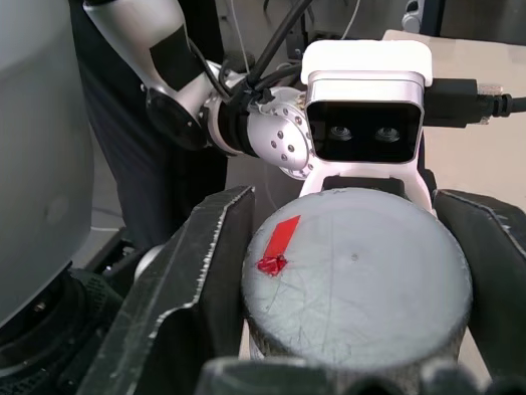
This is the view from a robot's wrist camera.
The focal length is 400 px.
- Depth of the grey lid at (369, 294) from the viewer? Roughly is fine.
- 7 cm.
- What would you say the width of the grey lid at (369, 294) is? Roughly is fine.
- 4 cm.
